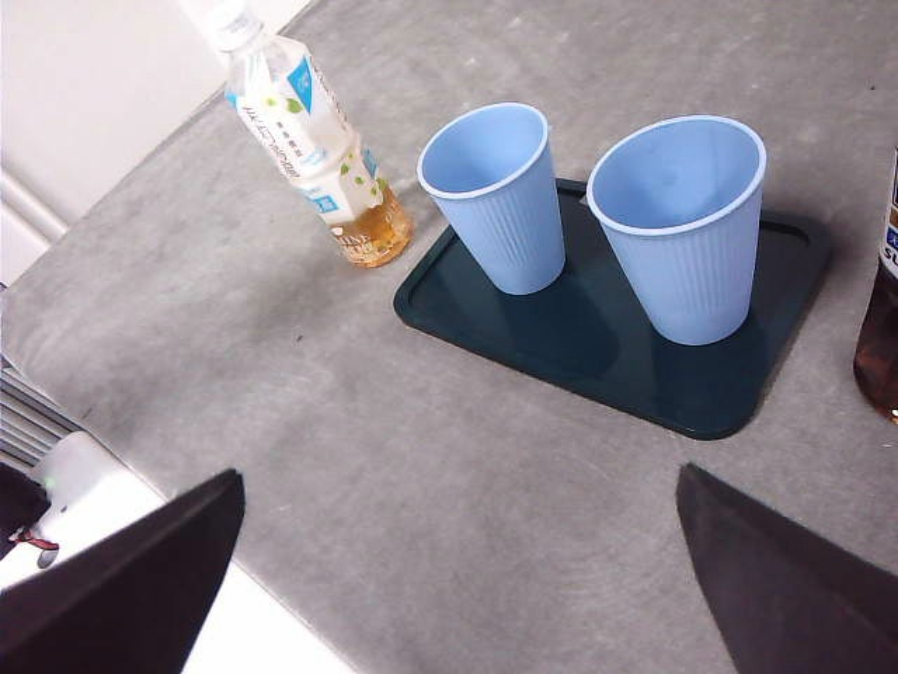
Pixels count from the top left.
Q1. Say whether the arm needs to shift left or right to align with the cap at [232, 24].
A1. Left

Q2. Say whether the arm needs to shift left or right to align with the tray at [581, 336].
A2. Right

Q3. Say whether the arm needs to shift left or right to align with the bottle at [278, 91].
A3. Left

